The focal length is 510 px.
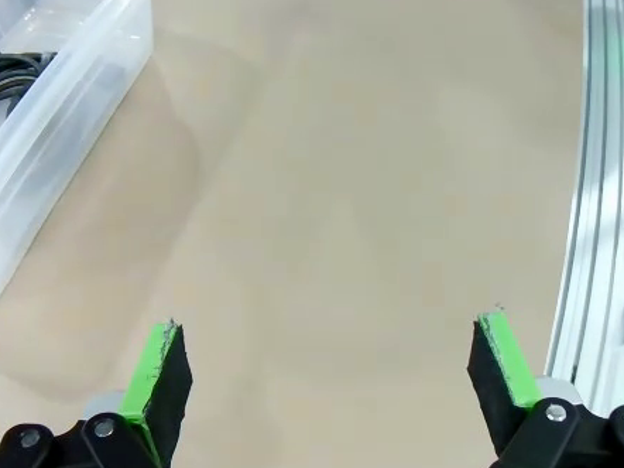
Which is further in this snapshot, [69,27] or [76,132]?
[69,27]

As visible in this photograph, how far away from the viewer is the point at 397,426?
32.0 centimetres

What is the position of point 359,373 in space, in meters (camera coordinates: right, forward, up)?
(0.031, 0.334, -0.094)

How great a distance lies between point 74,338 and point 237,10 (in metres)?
0.345

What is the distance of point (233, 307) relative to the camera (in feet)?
1.149

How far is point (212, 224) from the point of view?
1.235 feet

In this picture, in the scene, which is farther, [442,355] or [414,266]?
[414,266]

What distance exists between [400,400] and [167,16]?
1.365ft

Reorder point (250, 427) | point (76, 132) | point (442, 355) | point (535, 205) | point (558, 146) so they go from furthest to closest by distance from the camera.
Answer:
point (558, 146), point (535, 205), point (76, 132), point (442, 355), point (250, 427)

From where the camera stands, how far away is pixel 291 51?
0.455 m

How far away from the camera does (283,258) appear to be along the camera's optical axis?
0.367 m

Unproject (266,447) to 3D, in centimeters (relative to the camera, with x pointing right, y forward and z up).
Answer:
(-3.0, 31.0, -13.8)

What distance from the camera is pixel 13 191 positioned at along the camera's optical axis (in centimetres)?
30.5

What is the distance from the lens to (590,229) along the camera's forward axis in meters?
0.558

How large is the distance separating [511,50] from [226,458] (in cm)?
45.5

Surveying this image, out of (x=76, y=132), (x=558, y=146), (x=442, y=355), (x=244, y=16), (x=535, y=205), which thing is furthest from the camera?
(x=244, y=16)

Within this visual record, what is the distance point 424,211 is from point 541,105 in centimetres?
17.8

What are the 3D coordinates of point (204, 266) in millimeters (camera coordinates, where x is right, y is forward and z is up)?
(-78, 362, -24)

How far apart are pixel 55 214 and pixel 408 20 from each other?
38.1 cm

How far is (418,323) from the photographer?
35.1 cm

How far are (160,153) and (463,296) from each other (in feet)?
0.860

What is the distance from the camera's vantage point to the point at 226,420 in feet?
1.039

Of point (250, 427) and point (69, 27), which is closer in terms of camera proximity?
point (250, 427)
